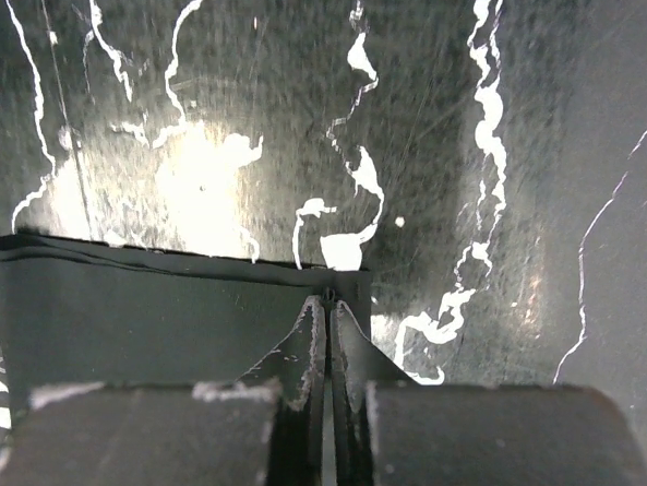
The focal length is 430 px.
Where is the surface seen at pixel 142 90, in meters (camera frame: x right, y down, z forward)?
(-0.055, -0.046, 0.132)

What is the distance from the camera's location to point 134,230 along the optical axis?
0.148 meters

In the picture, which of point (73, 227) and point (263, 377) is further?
point (73, 227)

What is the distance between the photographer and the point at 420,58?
0.122 metres

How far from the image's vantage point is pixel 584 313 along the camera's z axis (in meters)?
0.144

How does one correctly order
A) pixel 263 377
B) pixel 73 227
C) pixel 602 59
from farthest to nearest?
pixel 73 227 → pixel 602 59 → pixel 263 377

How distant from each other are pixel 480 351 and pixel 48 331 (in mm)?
165

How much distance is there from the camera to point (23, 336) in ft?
0.553

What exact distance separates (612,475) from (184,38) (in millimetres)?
137

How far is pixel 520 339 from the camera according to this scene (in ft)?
0.490

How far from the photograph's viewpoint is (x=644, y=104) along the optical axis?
0.120 m

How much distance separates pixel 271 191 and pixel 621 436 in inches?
4.68

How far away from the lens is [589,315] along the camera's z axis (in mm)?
144

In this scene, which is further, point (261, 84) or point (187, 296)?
point (187, 296)

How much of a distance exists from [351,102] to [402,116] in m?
0.015

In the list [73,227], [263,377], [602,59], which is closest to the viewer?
[263,377]

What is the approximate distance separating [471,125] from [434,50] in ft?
0.078

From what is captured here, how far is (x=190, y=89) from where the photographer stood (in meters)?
0.130

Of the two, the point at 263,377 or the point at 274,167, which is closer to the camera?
the point at 263,377

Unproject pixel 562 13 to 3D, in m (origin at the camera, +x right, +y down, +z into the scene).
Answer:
(0.065, -0.062, 0.114)

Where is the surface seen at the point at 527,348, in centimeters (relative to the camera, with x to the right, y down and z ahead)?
(7.4, 3.8, 15.0)

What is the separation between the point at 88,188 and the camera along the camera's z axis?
145mm

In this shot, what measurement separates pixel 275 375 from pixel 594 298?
0.117 meters
